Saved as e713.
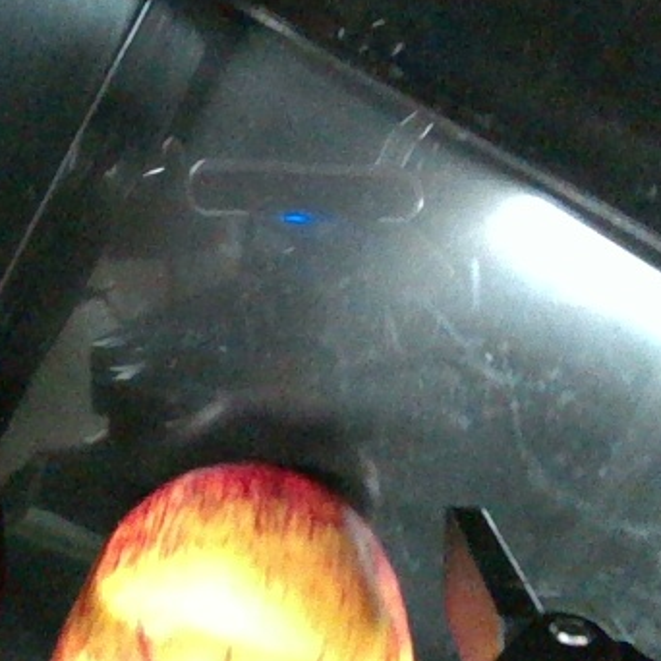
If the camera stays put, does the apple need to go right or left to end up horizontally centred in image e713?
Right.
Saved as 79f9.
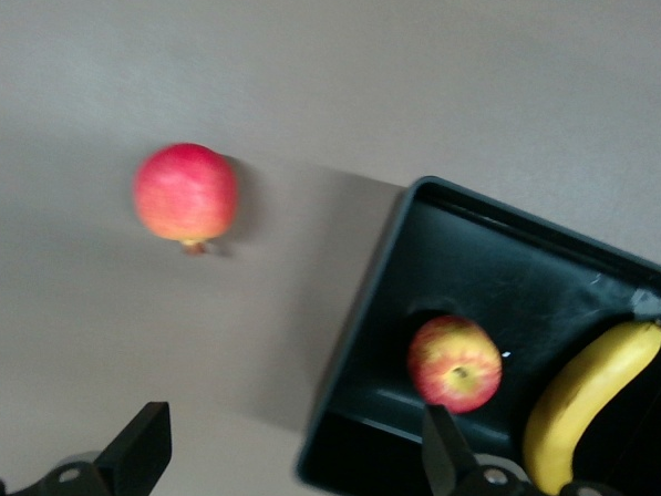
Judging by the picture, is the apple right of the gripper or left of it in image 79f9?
Right.
